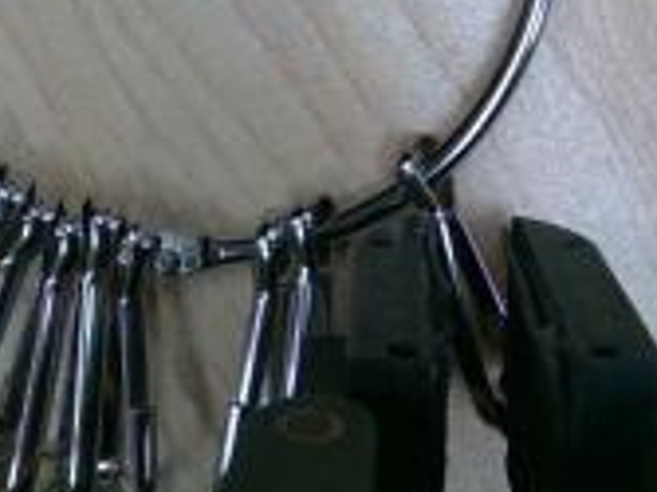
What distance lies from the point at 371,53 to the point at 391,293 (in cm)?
4.0

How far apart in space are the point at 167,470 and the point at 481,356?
49 mm

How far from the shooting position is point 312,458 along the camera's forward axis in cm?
6.5

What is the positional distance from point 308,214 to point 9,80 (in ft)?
0.133

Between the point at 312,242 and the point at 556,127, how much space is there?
3.5 cm

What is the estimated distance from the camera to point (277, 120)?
0.109m

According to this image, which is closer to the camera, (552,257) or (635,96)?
(552,257)

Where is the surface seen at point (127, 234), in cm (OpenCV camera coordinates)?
(-2.5, -0.2, 10.9)

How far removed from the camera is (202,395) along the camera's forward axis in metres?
0.115

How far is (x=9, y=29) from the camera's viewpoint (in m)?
0.108

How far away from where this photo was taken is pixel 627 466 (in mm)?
72

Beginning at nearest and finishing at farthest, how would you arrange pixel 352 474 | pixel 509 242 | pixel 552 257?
pixel 352 474
pixel 552 257
pixel 509 242

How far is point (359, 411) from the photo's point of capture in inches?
2.73

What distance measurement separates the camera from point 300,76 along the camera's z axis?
0.108 m

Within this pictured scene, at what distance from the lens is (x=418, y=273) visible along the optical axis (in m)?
0.082

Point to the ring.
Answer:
[509, 61]

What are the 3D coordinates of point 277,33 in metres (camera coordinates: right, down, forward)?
(-0.006, -0.027, 0.108)

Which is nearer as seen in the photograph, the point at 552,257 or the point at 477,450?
the point at 552,257
